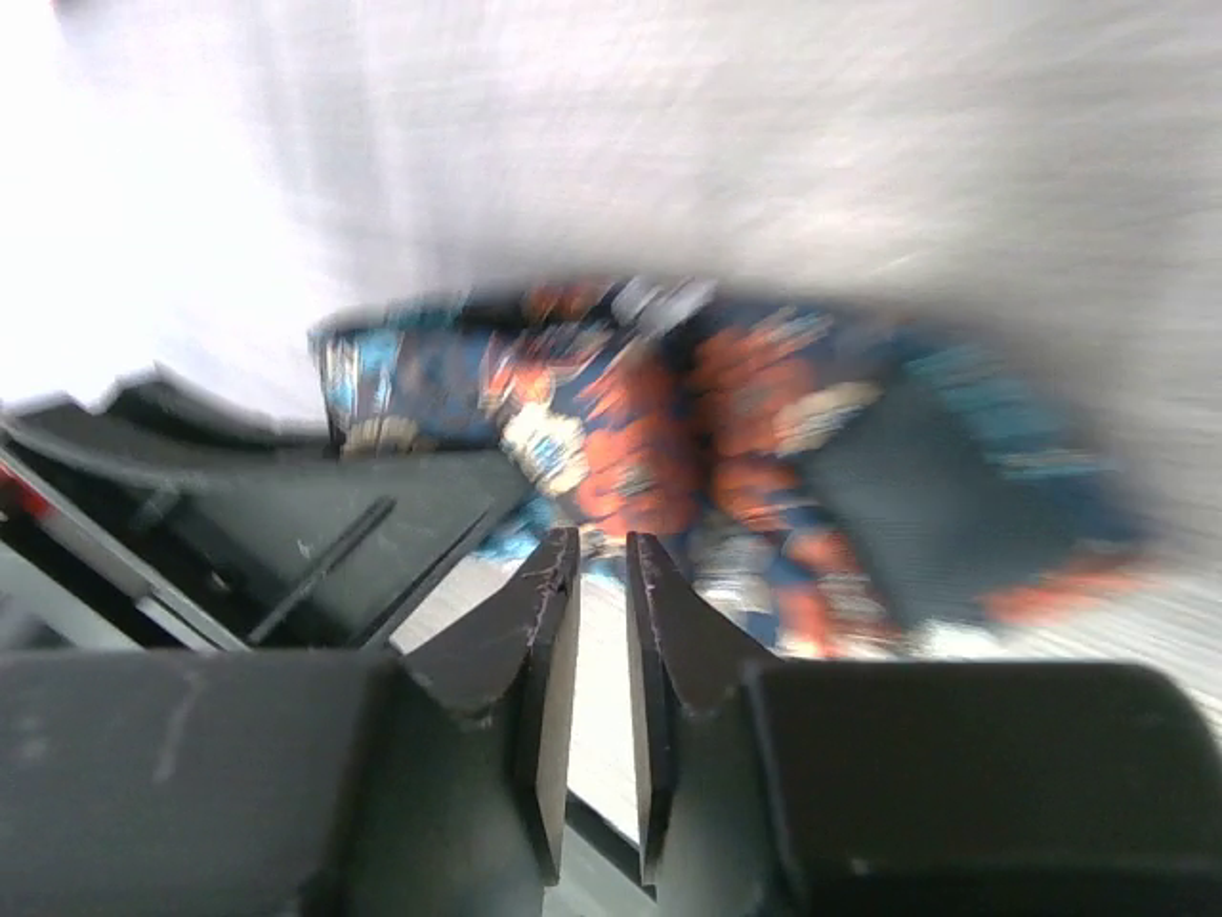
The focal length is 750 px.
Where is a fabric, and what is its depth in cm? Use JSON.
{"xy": [680, 411], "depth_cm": 16.8}
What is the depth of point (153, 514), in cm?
17.7
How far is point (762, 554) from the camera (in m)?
0.170
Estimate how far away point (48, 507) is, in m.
0.175
